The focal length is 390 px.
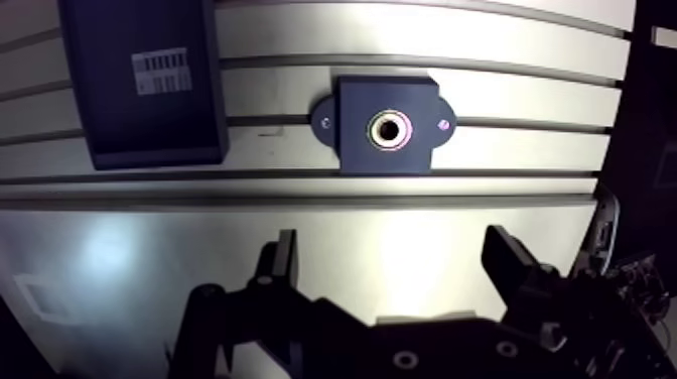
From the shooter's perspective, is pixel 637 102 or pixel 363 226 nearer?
pixel 363 226

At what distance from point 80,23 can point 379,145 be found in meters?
0.27

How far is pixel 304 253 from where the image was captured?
0.38 meters

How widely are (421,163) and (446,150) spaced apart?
0.123ft

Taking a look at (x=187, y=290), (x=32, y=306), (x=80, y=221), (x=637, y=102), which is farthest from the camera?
(x=637, y=102)

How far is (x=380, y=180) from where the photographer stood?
0.34 metres

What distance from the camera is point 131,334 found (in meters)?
0.45

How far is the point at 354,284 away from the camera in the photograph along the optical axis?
1.300 feet

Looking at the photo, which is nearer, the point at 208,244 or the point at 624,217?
the point at 208,244

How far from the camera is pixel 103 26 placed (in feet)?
0.85

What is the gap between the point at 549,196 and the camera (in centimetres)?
34.8

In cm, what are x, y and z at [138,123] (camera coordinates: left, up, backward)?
(16.1, 6.1, -30.4)

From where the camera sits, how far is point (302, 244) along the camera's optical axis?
36.8 centimetres

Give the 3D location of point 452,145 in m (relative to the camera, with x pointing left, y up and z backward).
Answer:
(-0.112, 0.042, -0.323)

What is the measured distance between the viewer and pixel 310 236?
0.36m

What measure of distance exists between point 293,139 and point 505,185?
0.672 feet

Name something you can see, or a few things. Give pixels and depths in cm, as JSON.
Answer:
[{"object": "flat dark tray", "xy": [142, 82], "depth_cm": 28.5}, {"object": "smooth plate", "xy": [201, 243], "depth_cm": 36.5}, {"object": "white barcode label", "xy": [161, 72], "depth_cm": 28.2}, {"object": "slotted table", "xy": [505, 102], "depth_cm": 30.1}, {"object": "dark blue housing", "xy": [385, 126], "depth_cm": 29.0}]

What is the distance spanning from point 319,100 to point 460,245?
0.20m
